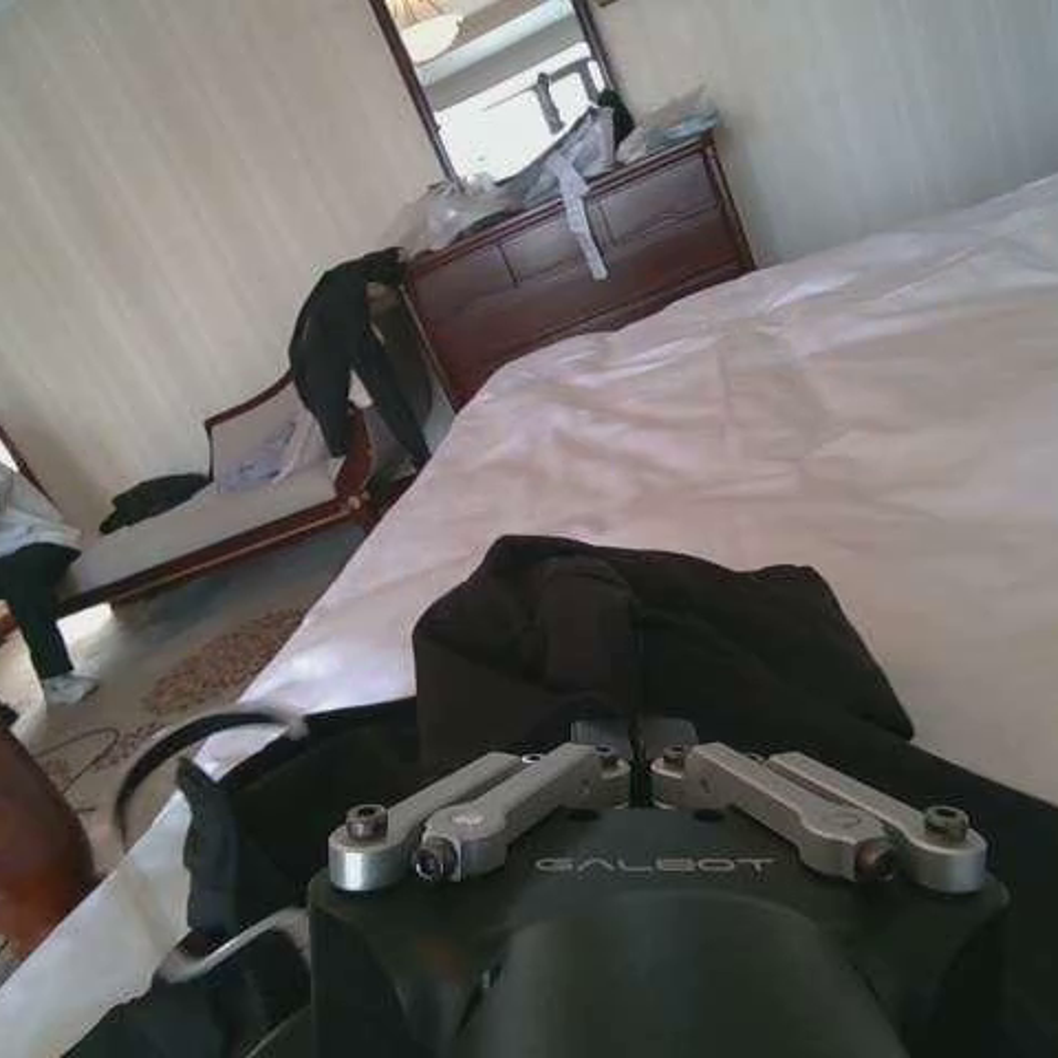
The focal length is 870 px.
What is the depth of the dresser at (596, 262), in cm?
296.0
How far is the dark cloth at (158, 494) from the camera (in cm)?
383.1
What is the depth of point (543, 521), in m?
0.732
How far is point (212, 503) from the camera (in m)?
3.206
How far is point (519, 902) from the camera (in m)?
0.120
